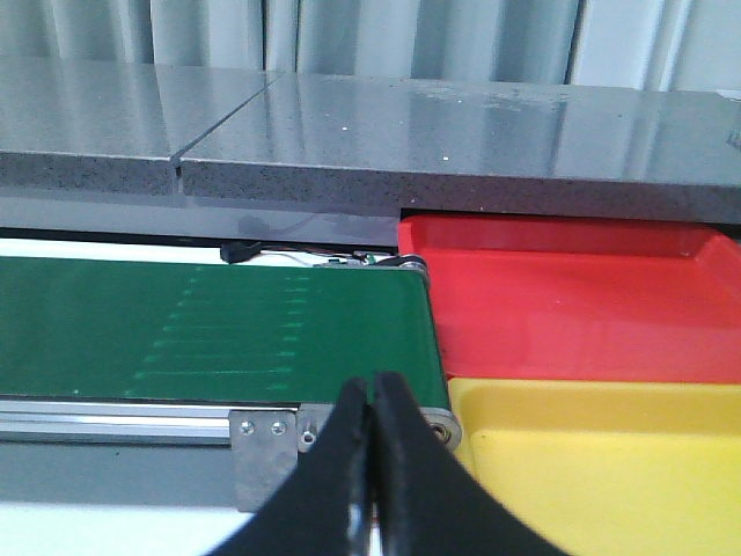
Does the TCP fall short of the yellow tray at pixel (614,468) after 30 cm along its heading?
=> No
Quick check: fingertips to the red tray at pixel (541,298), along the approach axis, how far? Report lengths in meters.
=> 0.371 m
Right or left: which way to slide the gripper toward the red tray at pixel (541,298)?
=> Right
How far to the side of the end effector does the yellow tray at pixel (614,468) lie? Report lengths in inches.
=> Right by 5.6 in
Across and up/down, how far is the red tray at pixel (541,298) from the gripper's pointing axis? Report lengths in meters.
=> Right by 0.150 m / down by 0.137 m
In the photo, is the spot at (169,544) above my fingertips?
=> No
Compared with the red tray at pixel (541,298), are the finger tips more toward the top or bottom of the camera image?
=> Bottom
